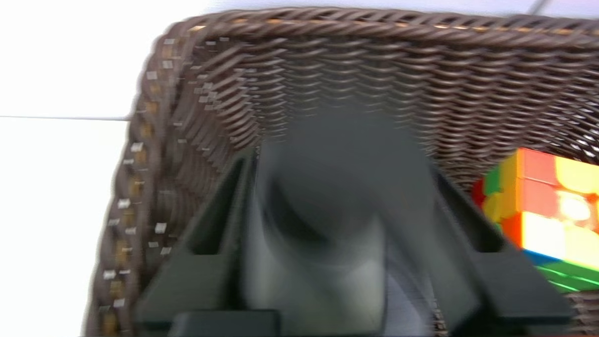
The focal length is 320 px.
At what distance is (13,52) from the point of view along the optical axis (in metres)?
0.19

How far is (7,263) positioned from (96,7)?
17.3 centimetres

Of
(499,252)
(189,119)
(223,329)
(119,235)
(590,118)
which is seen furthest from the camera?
(590,118)

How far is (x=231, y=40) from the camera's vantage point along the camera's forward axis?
0.15m

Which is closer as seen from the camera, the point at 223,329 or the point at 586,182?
the point at 223,329

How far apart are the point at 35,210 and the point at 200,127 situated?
15.8cm

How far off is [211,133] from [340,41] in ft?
0.27

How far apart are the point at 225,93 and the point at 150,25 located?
55mm

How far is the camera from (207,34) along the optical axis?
0.15 metres

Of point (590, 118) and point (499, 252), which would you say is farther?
point (590, 118)

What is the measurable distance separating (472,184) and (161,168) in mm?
200

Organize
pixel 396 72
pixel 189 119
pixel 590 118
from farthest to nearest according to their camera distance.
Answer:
pixel 590 118 > pixel 396 72 > pixel 189 119

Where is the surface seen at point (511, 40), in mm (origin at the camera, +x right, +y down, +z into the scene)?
(102, -62, 151)

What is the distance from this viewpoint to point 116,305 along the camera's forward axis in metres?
0.10

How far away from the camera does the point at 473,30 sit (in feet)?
0.49

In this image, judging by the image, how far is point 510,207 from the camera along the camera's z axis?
159 millimetres

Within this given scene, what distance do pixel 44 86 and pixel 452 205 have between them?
0.27 meters

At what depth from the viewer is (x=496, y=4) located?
153 millimetres

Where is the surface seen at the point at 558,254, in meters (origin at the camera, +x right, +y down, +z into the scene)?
(0.118, 0.039, 0.142)

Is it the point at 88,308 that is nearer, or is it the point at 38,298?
the point at 88,308

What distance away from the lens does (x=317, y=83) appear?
17.9 centimetres

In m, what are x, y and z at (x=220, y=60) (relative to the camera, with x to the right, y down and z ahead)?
(-0.039, -0.053, 0.158)

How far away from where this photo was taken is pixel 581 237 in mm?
146
